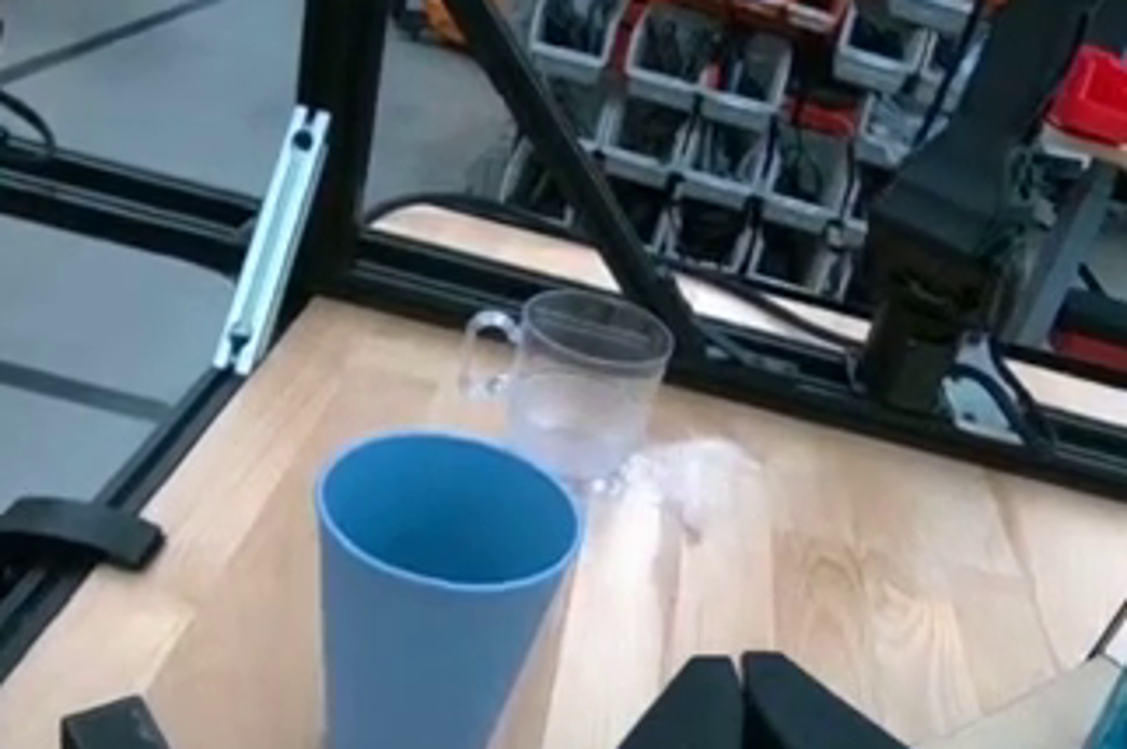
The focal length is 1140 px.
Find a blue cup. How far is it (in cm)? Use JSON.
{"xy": [449, 519], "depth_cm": 38.6}
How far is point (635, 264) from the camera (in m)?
0.65
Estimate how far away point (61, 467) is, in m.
1.79
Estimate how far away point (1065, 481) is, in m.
0.69
